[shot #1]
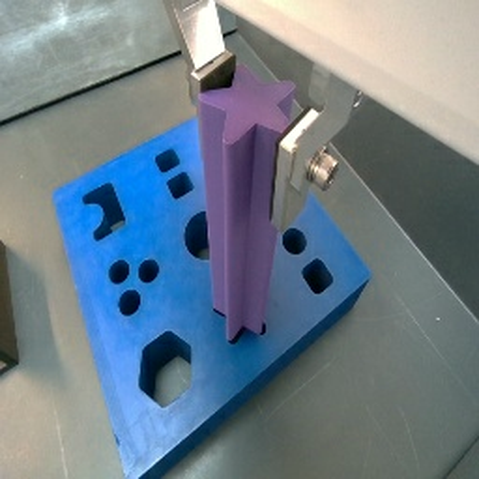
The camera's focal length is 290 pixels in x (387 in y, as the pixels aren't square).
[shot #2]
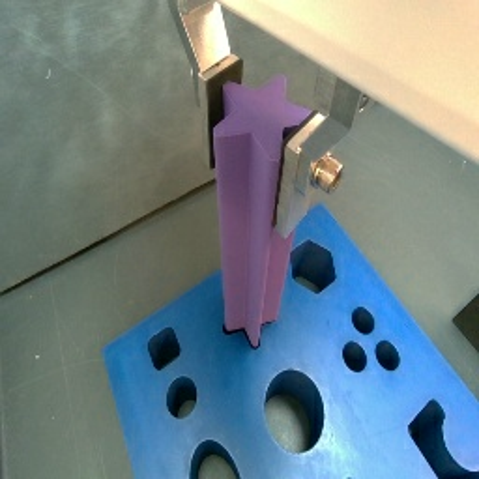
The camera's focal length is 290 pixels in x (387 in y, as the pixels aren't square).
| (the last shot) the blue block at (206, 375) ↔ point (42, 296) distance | 20.1cm |
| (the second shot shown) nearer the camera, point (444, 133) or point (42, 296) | Point (444, 133) |
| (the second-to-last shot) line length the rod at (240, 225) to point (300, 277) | 12.2cm |
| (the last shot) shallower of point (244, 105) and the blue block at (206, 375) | Point (244, 105) |
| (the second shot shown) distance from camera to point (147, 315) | 29.5cm |
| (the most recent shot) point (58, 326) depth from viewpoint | 28.9cm |
